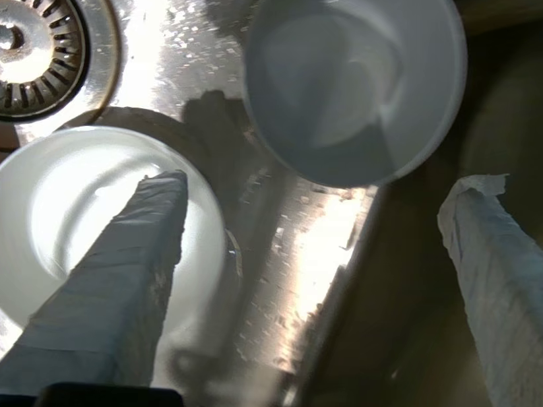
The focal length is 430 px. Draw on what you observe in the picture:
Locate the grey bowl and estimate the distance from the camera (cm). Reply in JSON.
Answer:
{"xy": [354, 77], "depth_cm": 27.3}

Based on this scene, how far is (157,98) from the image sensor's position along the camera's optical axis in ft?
0.83

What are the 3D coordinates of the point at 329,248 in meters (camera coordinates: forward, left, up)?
(0.296, -0.041, -0.032)

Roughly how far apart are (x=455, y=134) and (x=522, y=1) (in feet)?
0.23

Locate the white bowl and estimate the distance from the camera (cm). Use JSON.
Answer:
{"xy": [51, 210], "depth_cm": 25.0}

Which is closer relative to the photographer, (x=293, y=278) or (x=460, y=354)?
(x=460, y=354)

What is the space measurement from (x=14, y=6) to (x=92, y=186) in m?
0.10

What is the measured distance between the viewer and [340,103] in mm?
273

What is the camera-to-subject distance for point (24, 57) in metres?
0.23

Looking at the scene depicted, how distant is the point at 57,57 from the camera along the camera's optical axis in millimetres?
236

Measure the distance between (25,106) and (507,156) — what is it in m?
0.25

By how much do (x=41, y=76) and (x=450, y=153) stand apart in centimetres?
23.1

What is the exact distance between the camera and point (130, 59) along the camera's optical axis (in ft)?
0.81

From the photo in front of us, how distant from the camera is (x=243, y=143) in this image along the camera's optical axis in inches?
10.56

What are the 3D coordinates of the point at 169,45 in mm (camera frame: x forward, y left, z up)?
(248, 59, 91)

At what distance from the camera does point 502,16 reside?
0.22 m

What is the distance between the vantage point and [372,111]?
277 mm
